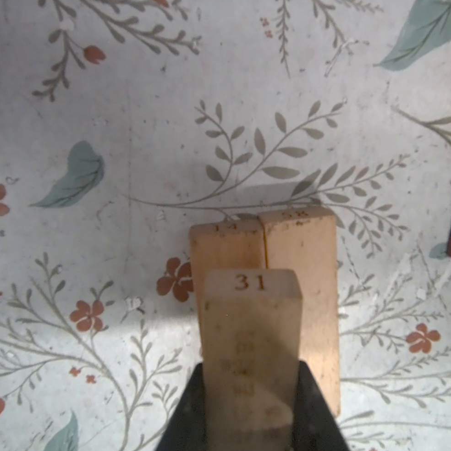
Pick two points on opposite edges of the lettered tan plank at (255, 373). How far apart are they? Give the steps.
True span ~ 2.4 cm
Edge pixels: (203, 373), (297, 373)
Span in pixels = 297 - 203 = 94 px
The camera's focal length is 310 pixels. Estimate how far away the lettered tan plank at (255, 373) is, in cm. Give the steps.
Depth = focal length * true span / span in pixels = 310 * 2.4 / 94 = 7.9 cm
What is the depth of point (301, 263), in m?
0.105
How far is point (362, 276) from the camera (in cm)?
12.4
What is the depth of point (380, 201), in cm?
11.9
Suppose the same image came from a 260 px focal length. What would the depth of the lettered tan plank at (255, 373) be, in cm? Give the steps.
Depth = focal length * true span / span in pixels = 260 * 2.4 / 94 = 6.6 cm
